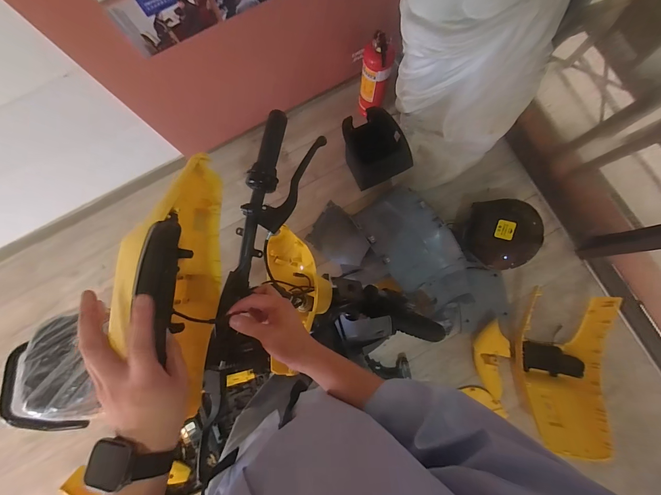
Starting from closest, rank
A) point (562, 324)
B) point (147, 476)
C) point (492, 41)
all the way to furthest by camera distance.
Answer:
point (147, 476) → point (492, 41) → point (562, 324)

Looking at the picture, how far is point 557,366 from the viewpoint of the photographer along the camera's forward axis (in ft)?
4.555

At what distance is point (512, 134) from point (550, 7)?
36.84 inches

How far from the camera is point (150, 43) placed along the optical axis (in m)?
0.884

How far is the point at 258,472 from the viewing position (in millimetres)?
353

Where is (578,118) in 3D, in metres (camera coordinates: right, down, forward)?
(1.066, -0.553, 1.277)

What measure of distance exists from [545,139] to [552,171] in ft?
0.530

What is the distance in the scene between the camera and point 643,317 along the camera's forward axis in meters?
1.359

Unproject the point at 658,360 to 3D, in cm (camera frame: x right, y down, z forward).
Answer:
(153.9, 53.0, 139.7)

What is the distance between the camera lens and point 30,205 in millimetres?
1290

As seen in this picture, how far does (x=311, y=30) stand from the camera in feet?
4.161

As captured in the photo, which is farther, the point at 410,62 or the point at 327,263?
the point at 327,263

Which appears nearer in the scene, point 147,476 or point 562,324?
point 147,476

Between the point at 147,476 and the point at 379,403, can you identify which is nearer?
the point at 147,476

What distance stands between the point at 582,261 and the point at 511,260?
0.470 metres

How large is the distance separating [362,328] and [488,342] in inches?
29.05

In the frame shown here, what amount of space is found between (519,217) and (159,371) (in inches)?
57.35

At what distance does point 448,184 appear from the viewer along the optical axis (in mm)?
1453

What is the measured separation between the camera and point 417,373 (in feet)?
4.572

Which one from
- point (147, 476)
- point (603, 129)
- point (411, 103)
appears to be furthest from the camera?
point (603, 129)

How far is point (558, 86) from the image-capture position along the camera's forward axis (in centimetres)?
125.5

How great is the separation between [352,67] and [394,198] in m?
0.654

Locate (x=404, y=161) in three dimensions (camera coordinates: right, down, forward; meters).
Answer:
(0.299, -0.348, 1.208)
